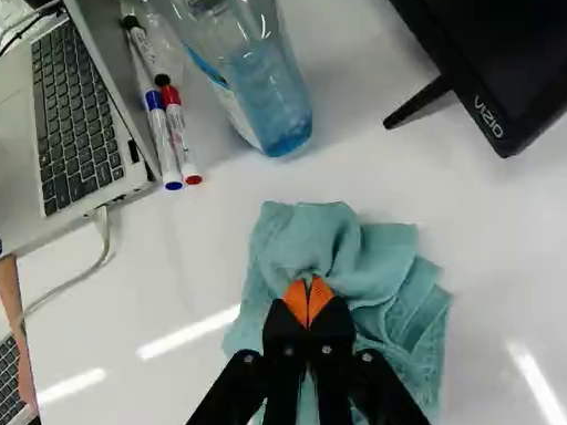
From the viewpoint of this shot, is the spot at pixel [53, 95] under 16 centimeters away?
No.
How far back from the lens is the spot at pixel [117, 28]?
29.5 centimeters.
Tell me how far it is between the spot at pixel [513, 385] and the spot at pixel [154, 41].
48.9 centimeters.
